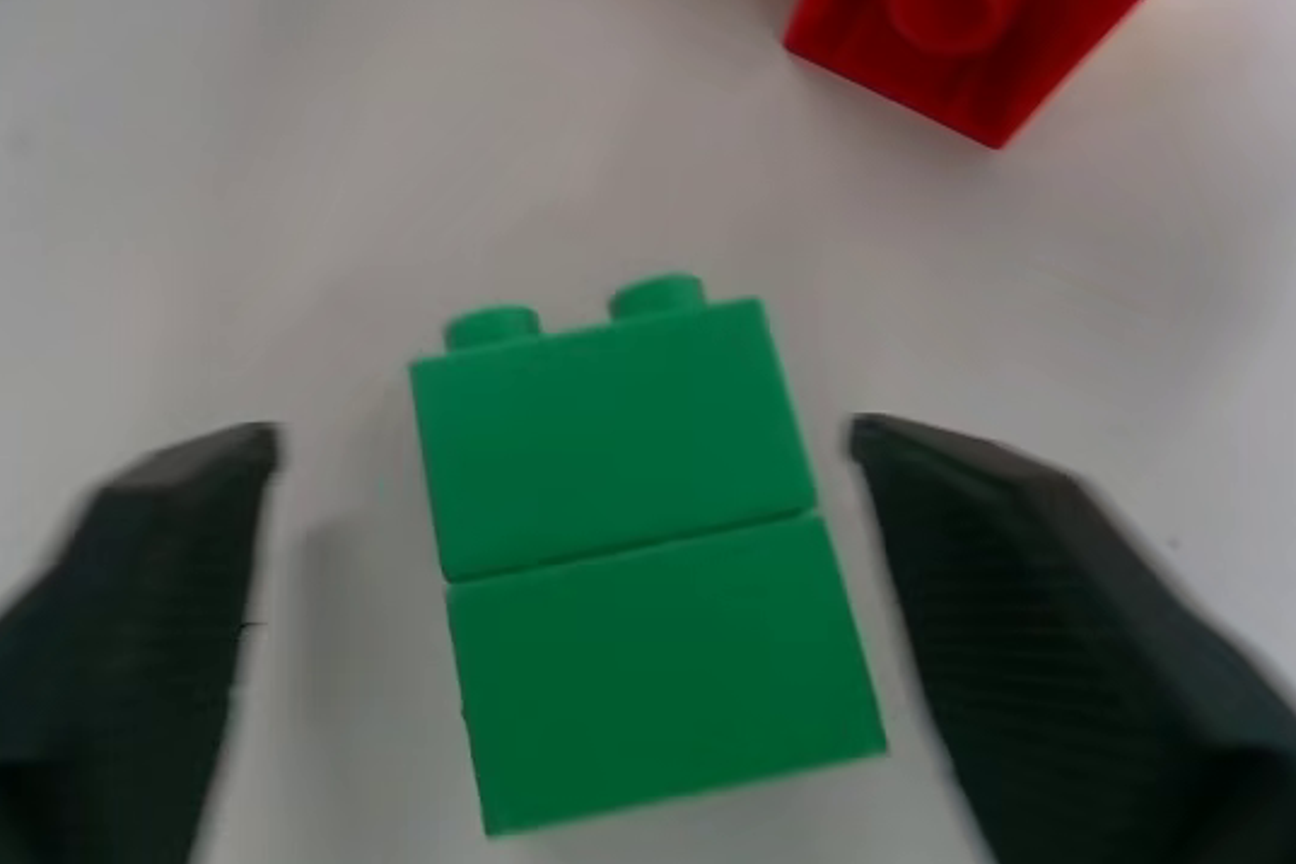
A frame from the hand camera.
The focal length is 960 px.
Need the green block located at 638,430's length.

3 cm

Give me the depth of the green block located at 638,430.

9 cm

